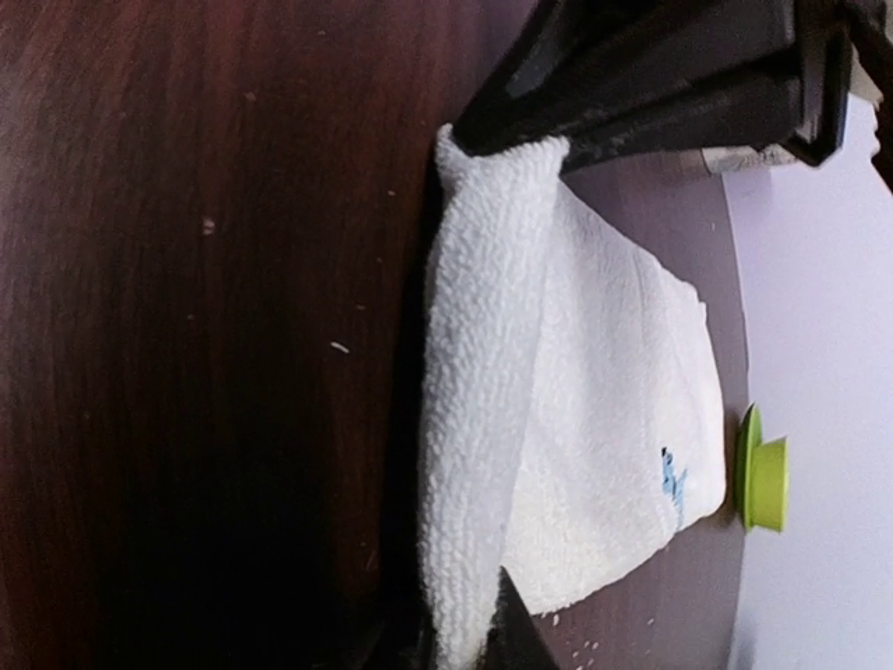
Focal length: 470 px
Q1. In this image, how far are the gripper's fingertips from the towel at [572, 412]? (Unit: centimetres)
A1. 6.1 cm

